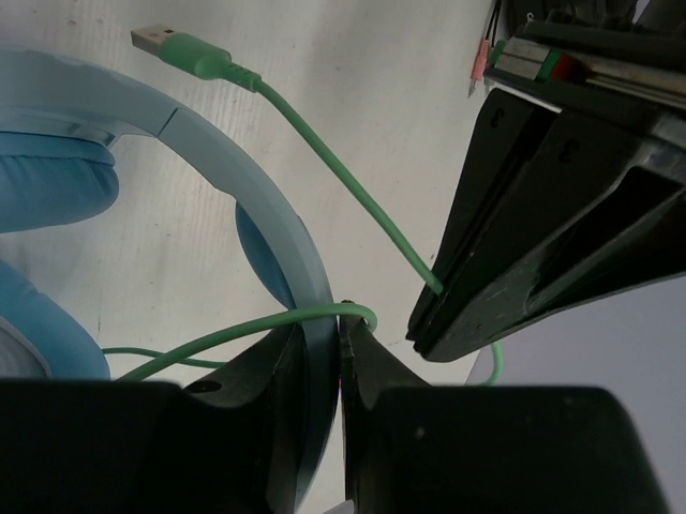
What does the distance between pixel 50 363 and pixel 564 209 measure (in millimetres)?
209

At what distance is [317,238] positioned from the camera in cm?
35.0

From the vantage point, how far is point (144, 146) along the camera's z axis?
0.24 m

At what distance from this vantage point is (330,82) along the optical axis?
0.966ft

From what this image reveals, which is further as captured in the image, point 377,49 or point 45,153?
point 377,49

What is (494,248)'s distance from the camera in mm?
112

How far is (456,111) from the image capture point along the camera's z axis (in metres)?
0.39

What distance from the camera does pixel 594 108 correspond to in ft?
0.29

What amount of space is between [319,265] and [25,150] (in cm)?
8.3

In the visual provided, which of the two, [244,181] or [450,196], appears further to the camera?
[450,196]

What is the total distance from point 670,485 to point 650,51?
60.7 cm

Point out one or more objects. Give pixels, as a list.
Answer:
- thin green cable (328, 157)
- wide band (269, 203)
- USB plug (159, 40)

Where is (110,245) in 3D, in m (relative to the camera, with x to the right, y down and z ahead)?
(-0.139, -0.011, 0.250)

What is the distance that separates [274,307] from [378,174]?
14.5cm

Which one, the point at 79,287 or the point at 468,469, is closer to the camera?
the point at 468,469

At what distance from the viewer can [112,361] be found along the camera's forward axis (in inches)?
11.12

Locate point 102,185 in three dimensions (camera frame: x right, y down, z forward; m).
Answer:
(-0.073, -0.024, 0.127)

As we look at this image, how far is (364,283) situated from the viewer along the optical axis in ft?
1.36
